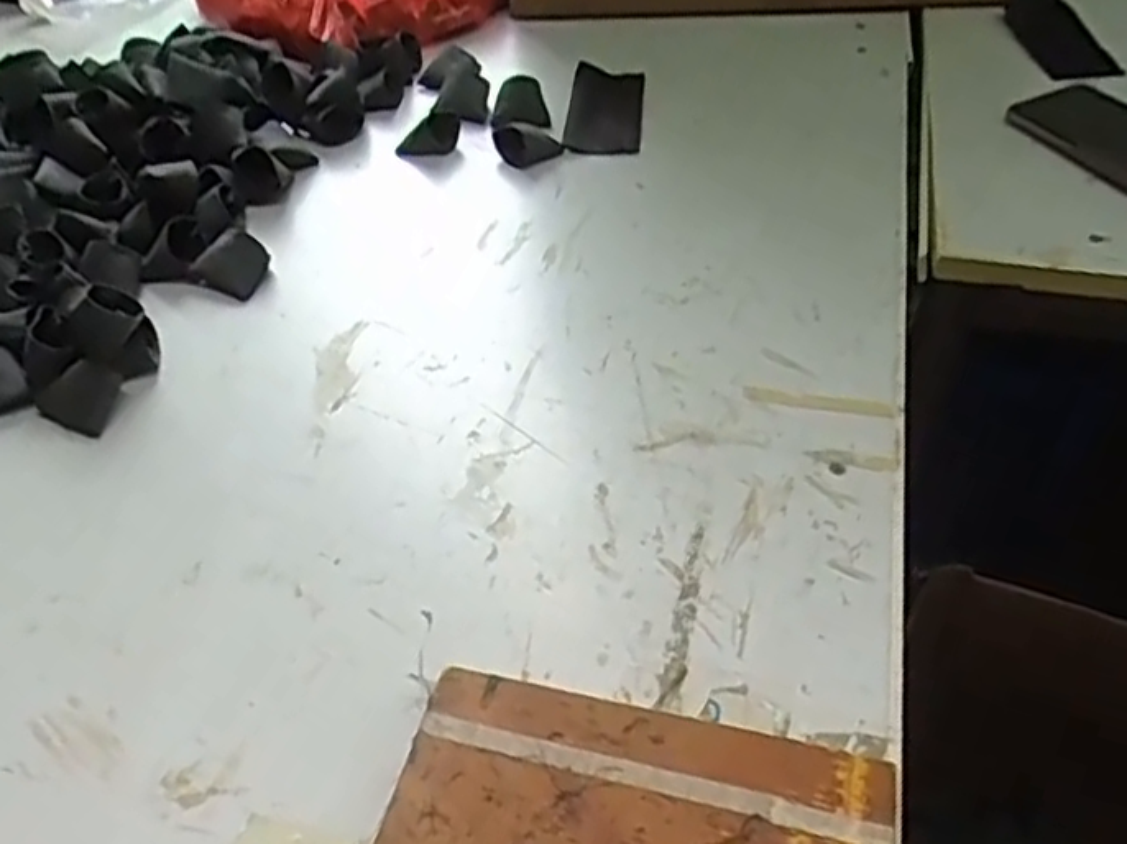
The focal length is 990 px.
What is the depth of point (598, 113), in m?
0.725
